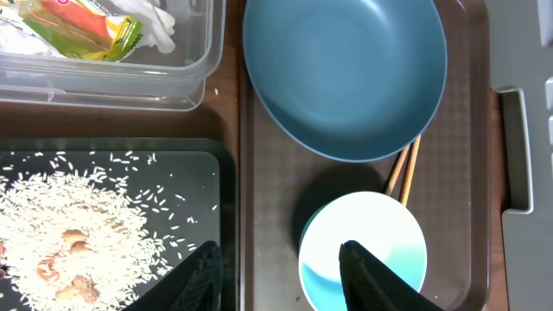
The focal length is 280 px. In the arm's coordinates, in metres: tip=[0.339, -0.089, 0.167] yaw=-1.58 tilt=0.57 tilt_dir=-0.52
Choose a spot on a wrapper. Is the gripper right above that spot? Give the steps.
Wrapper: pixel (82, 25)
Spot straight below the gripper: (222, 198)
Error right in the image ≈ -0.096 m
Error up in the image ≈ 0.118 m
Image right, in the arm's axes = (cos(yaw), sin(yaw)) = (cos(-1.58), sin(-1.58)) = (-0.009, -1.000)
Image up, in the arm's axes = (-sin(yaw), cos(yaw)) = (1.000, -0.009)
Move = error right × image right + error up × image up = -0.096 × (-0.009, -1.000) + 0.118 × (1.000, -0.009) = (0.119, 0.095) m
Target = tip + move = (0.339, -0.089) + (0.119, 0.095) = (0.458, 0.006) m
Length of the move = √(0.119² + 0.095²) = 0.152 m
Lined up (within 0.02 m)? 0.152 ≥ 0.02, so no
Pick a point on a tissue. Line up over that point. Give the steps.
Tissue: pixel (160, 21)
Spot straight below the gripper: (222, 198)
Error right in the image ≈ -0.052 m
Error up in the image ≈ 0.136 m
Image right, in the arm's axes = (cos(yaw), sin(yaw)) = (cos(-1.58), sin(-1.58)) = (-0.009, -1.000)
Image up, in the arm's axes = (-sin(yaw), cos(yaw)) = (1.000, -0.009)
Move = error right × image right + error up × image up = -0.052 × (-0.009, -1.000) + 0.136 × (1.000, -0.009) = (0.136, 0.051) m
Target = tip + move = (0.339, -0.089) + (0.136, 0.051) = (0.475, -0.038) m
Length of the move = √(0.136² + 0.051²) = 0.145 m
Lined up before moving (within 0.02 m)? 0.145 ≥ 0.02, so no
